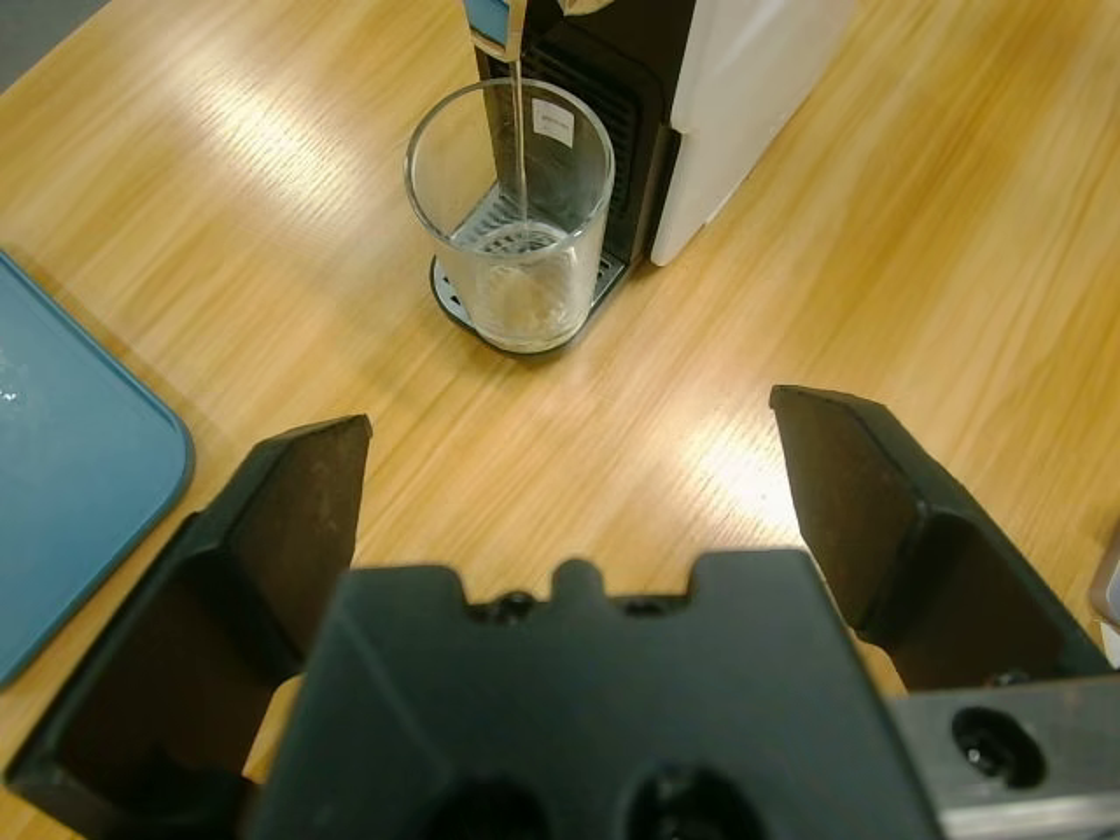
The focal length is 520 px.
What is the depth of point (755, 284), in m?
0.290
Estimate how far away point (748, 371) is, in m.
0.278
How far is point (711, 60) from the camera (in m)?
0.157
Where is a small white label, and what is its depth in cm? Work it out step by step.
Location: (548, 121)
Edge pixels: (533, 112), (573, 130)
Span in pixels = √((573 - 533)² + (130 - 112)²) = 44 px
Actual span ≈ 1.7 cm
Distance = focal length · actual span / span in pixels = 520 · 1.7 / 44 = 20.1 cm
